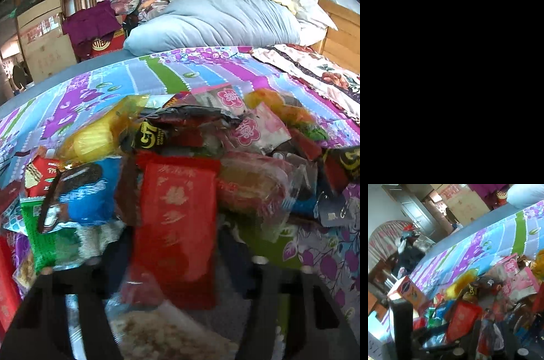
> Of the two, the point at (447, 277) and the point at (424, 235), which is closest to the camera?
point at (447, 277)
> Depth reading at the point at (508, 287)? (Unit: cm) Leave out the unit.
23.4
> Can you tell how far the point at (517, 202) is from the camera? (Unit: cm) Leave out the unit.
66.8
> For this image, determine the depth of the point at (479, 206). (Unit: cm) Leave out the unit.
150.8
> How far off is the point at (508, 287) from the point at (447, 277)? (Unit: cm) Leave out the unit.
33.9
